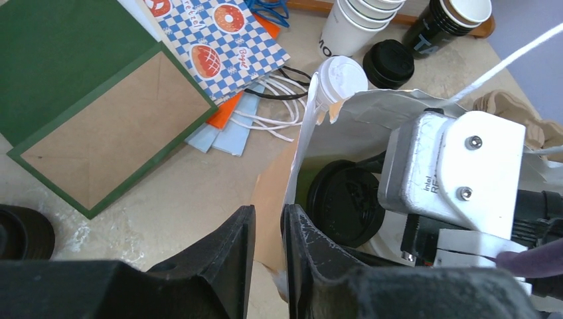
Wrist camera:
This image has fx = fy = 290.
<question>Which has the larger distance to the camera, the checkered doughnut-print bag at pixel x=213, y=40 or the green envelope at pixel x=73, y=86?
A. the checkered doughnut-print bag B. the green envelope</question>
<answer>A.</answer>
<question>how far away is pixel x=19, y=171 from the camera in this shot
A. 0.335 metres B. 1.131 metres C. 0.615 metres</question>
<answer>A.</answer>
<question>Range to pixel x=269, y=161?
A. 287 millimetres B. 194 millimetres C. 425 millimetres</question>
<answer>C.</answer>
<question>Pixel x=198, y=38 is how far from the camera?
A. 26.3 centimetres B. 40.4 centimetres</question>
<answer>B.</answer>
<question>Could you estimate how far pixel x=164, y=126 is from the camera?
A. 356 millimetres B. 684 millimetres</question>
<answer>A.</answer>
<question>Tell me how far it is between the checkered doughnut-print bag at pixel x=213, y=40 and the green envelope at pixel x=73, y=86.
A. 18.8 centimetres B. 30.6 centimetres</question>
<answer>A.</answer>
